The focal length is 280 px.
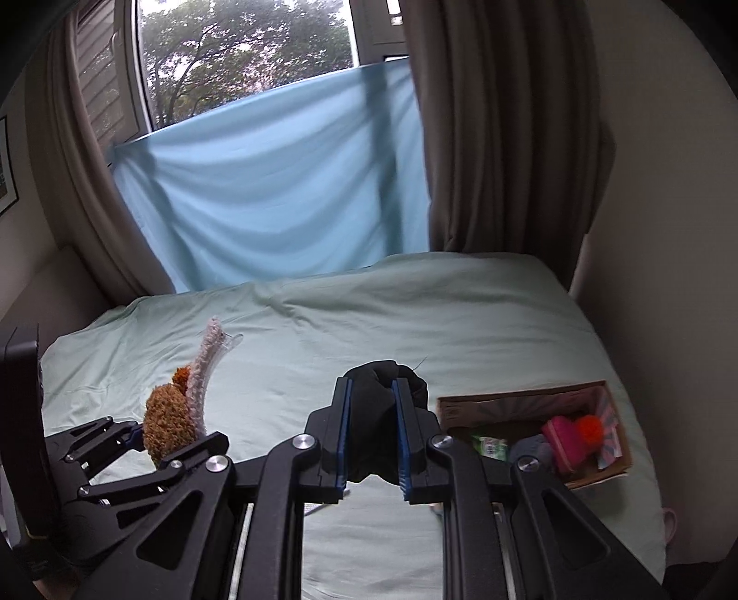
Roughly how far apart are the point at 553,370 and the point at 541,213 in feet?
1.771

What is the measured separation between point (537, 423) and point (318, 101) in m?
1.021

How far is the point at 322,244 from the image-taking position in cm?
104.8

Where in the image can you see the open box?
(618, 471)

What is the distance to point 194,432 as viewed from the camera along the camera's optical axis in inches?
5.50

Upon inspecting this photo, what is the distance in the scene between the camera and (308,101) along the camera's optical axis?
27.20 inches

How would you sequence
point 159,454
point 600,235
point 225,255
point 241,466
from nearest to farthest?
1. point 241,466
2. point 159,454
3. point 600,235
4. point 225,255

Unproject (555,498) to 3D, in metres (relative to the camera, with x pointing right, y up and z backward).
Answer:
(0.048, -0.047, -0.049)

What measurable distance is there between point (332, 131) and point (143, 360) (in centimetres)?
95.8

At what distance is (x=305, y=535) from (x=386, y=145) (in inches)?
40.34

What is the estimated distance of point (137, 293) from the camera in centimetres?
95.6

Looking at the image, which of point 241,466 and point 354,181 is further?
point 354,181

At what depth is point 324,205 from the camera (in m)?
0.940

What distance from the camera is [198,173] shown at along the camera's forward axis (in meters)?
0.820

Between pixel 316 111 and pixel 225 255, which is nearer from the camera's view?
pixel 316 111

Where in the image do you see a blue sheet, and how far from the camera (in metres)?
(276,198), 0.915 metres

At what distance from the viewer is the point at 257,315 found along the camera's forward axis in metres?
0.767

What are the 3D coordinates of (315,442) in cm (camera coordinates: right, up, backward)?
(-1.6, -3.8, -7.7)

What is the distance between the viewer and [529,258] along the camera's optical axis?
0.719 m
